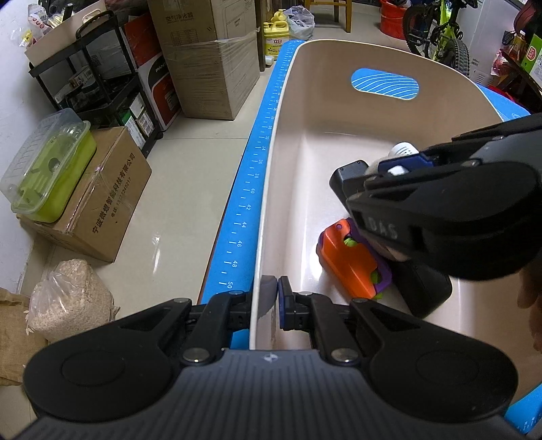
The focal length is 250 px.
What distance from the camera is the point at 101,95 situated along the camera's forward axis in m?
0.638

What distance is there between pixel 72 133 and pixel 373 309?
84.1 cm

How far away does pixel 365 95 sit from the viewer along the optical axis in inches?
9.60

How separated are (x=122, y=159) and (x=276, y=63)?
0.581 meters

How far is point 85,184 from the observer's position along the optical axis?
576 mm

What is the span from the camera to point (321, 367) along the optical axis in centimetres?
5.4

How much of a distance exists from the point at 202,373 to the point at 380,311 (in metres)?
0.062

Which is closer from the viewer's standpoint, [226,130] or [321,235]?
[321,235]

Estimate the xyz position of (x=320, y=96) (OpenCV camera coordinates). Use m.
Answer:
(0.054, -0.137, 0.251)

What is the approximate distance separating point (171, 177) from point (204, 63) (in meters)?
0.435

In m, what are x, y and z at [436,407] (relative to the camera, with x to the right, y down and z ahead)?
(0.034, 0.038, 0.033)

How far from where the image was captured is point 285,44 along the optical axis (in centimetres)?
43.4

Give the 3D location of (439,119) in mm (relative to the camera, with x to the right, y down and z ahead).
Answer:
(200, -121, 233)

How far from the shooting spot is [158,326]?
7.0cm

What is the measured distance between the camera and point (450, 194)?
0.212 feet

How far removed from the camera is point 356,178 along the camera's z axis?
0.757 ft

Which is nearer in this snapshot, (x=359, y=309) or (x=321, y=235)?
(x=359, y=309)

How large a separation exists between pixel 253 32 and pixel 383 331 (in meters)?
1.168

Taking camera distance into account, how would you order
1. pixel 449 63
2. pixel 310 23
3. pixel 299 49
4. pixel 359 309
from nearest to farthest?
pixel 359 309 → pixel 299 49 → pixel 449 63 → pixel 310 23

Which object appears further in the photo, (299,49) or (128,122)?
(128,122)

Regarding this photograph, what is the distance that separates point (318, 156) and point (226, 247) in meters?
0.143

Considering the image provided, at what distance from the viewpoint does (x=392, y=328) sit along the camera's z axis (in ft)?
0.231

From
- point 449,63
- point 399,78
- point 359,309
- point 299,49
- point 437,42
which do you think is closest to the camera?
point 359,309
